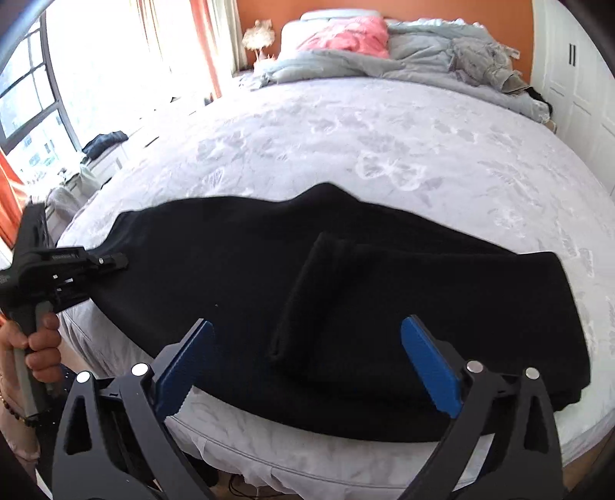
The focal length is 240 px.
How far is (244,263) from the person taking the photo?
0.693 feet

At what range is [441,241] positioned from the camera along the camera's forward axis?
0.698 feet

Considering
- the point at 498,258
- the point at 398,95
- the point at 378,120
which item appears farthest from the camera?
the point at 398,95

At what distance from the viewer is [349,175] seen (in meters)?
0.32

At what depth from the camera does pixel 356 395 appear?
0.13 m

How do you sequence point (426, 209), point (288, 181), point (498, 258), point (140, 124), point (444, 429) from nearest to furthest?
1. point (444, 429)
2. point (498, 258)
3. point (426, 209)
4. point (288, 181)
5. point (140, 124)

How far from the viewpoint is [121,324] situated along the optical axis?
6.93 inches

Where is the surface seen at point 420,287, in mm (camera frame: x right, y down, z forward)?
(93, 31, 176)

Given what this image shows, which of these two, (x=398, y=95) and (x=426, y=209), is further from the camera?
(x=398, y=95)

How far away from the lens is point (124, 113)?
4.109 ft

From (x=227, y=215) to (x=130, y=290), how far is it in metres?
0.14

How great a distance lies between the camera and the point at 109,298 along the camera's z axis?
189 millimetres

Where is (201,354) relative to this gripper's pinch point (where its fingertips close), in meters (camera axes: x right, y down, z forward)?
(-0.048, 0.011, -0.038)

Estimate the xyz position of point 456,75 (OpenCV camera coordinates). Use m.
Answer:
(0.830, -0.962, 0.842)

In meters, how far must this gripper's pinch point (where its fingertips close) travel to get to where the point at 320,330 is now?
0.04

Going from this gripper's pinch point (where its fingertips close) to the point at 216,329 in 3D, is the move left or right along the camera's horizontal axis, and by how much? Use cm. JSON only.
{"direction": "left", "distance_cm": 7.2}

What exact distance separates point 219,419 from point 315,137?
45.7 centimetres

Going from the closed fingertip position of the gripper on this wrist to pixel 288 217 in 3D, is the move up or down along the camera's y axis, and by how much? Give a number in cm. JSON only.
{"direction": "up", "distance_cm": 6.9}

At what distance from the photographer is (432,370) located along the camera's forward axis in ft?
0.24

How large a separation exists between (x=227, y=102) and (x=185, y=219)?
72.6cm

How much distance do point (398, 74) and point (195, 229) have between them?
114.1cm

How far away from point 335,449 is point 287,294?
131mm

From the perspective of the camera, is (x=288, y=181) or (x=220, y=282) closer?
(x=220, y=282)

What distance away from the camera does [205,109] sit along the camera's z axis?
2.386 feet

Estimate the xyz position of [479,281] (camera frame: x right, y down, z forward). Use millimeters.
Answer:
(155, 29, 169)

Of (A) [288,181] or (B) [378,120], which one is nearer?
(A) [288,181]
